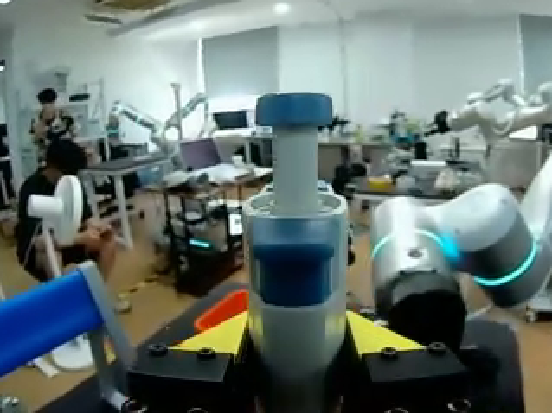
Which one's nearer, the point at (x=537, y=356) or the point at (x=459, y=6)?
Options: the point at (x=537, y=356) | the point at (x=459, y=6)
the point at (x=537, y=356)

What's the camera depth reading for the point at (x=9, y=94)?
Options: 5.5 ft | 12.1 ft
12.1 ft

Can you tell me which is farther away, the point at (x=298, y=304) or the point at (x=310, y=73)?
Options: the point at (x=310, y=73) | the point at (x=298, y=304)
the point at (x=310, y=73)

What is the distance between the point at (x=459, y=6) and the point at (x=310, y=73), measured point to point?
Options: 25.3 ft | 14.1 ft | 7.9 ft | 4.4 ft
7.9 ft

Estimate the distance between the camera and the point at (x=109, y=38).
Options: 5.4 ft | 15.3 ft | 10.8 ft | 7.6 ft
15.3 ft

